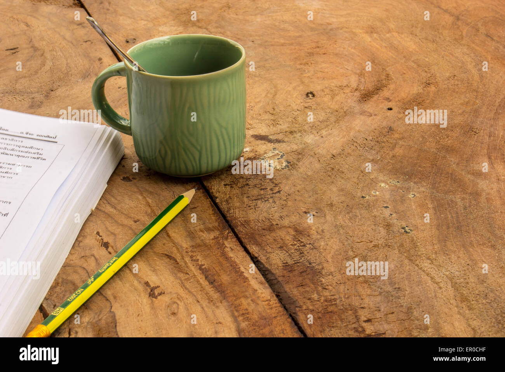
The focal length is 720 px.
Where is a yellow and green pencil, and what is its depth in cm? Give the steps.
Position in the image: (109, 268)
Endpoints: (28, 336), (194, 189)
Size in the image = √((194 − 28)² + (336 − 189)²) = 222 px
True size ≈ 13.6 cm
Distance from the camera = focal length × true size ÷ size in the image = 720 × 13.6 ÷ 222 = 44.1 cm
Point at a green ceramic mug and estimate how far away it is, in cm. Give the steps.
Position in the image: (182, 102)
Endpoints: (134, 46), (232, 160)
Size in the image = √((232 − 134)² + (160 − 46)²) = 150 px
True size ≈ 10.4 cm
Distance from the camera = focal length × true size ÷ size in the image = 720 × 10.4 ÷ 150 = 49.9 cm
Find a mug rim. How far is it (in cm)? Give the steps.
Position in the image: (188, 76)
Endpoints: (124, 60), (244, 53)
Size in the image = √((244 − 124)² + (60 − 53)²) = 120 px
True size ≈ 8.1 cm
Distance from the camera = focal length × true size ÷ size in the image = 720 × 8.1 ÷ 120 = 48.6 cm
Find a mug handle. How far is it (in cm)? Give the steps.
Position in the image: (103, 101)
Endpoints: (105, 69), (115, 129)
Size in the image = √((115 − 105)² + (129 − 69)²) = 61 px
True size ≈ 4.5 cm
Distance from the camera = focal length × true size ÷ size in the image = 720 × 4.5 ÷ 61 = 53.1 cm
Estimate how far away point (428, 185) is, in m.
0.514
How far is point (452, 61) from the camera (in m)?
0.679
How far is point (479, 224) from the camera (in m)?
0.478
